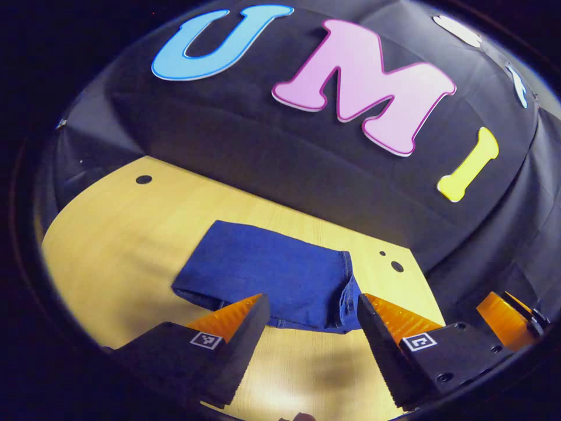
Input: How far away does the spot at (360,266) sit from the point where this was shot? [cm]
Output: 48.4 cm
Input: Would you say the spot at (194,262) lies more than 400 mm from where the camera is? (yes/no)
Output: no
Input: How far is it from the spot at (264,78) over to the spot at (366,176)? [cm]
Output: 35.8 cm
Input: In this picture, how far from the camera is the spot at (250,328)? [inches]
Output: 3.7 in
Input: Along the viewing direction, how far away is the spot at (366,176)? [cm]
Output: 42.3 cm
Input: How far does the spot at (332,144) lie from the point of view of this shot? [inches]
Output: 15.0 in
